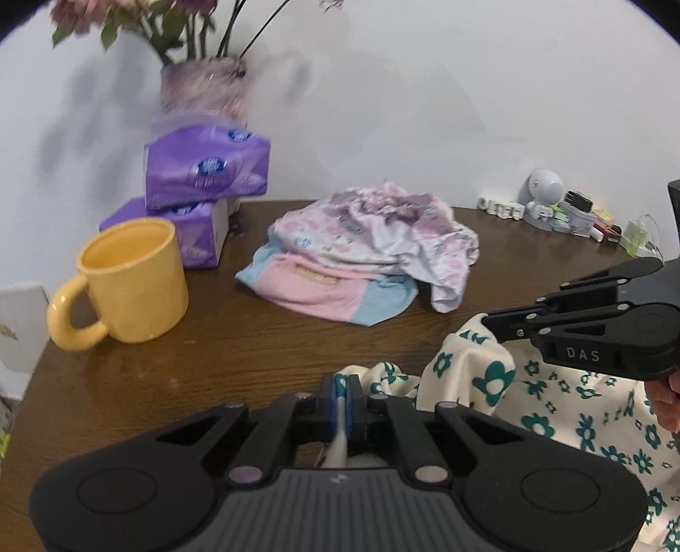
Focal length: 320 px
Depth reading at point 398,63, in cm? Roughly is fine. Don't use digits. forty-one centimetres
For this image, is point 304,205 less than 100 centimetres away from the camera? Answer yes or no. yes
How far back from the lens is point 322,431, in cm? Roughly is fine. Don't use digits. ten centimetres
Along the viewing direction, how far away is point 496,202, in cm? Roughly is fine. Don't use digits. fifty-eight centimetres
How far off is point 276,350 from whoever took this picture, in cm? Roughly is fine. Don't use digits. twenty-five centimetres
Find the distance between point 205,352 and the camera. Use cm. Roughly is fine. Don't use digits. twenty-four centimetres
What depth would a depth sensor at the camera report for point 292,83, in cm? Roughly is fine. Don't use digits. forty-one centimetres
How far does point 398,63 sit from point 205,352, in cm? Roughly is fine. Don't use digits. fifty-three centimetres
